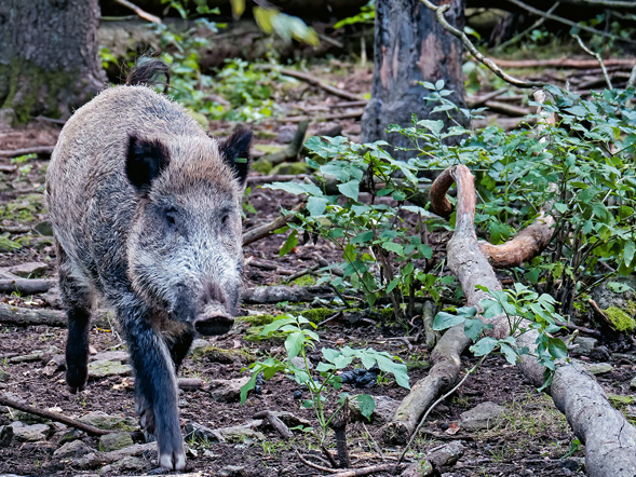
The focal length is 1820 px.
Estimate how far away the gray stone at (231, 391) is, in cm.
992.2
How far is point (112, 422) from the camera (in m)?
9.34
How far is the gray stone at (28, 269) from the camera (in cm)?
1406.2
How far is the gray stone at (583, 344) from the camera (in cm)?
1043.0
